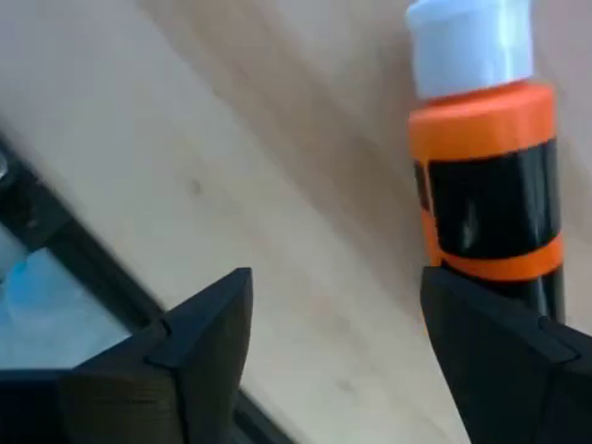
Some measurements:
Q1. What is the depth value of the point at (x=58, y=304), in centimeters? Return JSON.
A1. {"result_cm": 15.7}

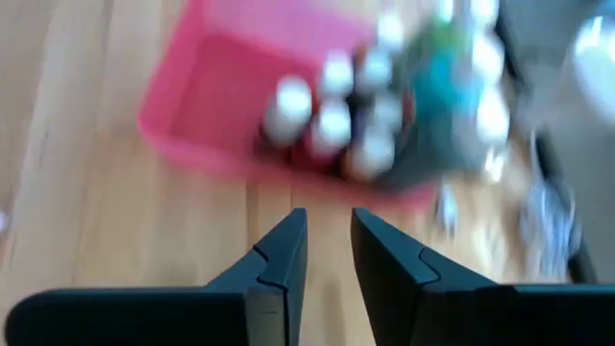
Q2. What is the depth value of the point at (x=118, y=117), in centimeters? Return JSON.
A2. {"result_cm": 28.3}

